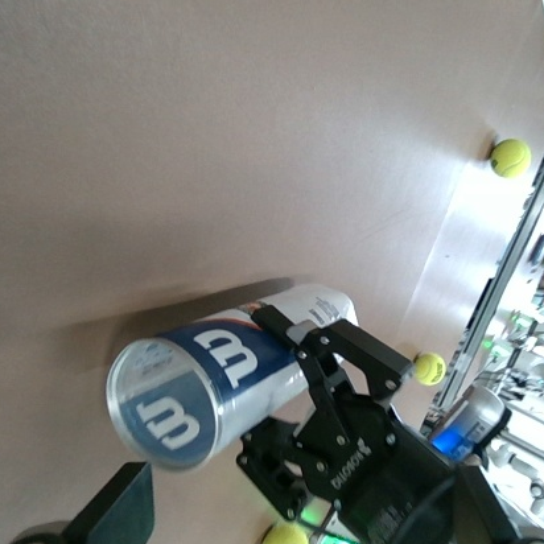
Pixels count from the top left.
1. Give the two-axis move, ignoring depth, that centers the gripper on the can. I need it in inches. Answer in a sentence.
Shift it 2.5 inches to the left and 0.4 inches up.
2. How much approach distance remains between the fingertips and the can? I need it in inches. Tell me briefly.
3.8 inches in the pointing direction.
